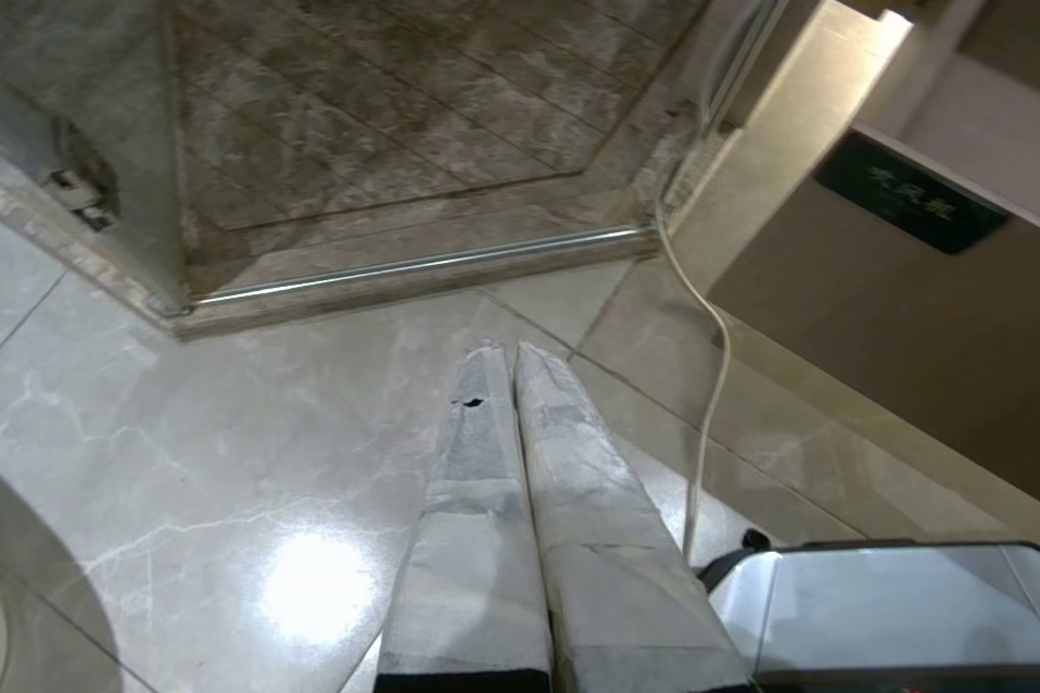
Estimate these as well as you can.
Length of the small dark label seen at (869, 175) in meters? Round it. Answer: Roughly 0.10m
